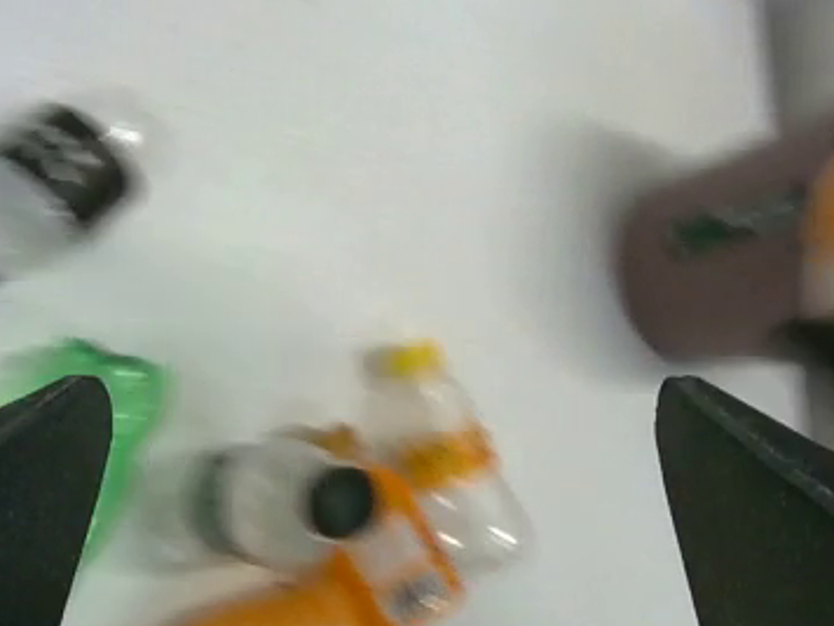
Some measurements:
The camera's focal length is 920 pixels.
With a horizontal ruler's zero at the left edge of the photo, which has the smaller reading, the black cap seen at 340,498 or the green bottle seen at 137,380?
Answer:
the green bottle
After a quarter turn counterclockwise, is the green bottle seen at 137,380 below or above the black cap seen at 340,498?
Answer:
below
